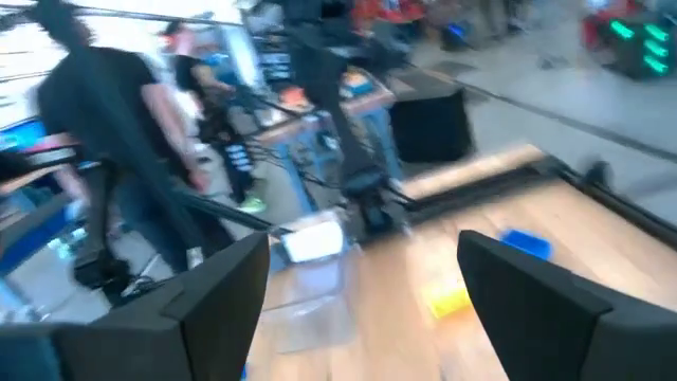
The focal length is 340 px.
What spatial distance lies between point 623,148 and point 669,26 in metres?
1.364

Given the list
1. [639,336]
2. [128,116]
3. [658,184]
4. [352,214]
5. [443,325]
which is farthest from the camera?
[658,184]

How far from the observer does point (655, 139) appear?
6.874ft

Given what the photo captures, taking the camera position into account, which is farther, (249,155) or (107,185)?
(249,155)

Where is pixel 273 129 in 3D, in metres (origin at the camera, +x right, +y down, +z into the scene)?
(-0.373, -0.341, 2.012)

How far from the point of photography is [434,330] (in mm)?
465

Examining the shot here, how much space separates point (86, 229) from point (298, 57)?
63.7 centimetres

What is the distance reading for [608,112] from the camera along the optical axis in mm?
2582

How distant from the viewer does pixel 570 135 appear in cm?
245.9

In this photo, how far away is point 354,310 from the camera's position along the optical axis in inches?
21.50

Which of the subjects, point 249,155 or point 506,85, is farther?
point 506,85

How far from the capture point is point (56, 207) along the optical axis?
330.1cm

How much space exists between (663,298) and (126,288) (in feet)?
3.066

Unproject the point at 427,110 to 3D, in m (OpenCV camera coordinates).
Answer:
(0.672, -0.569, 2.525)

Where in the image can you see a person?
(144, 93)

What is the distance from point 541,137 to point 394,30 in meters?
2.634

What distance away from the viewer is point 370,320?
0.520 metres

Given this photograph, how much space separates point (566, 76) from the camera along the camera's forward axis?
3.496m
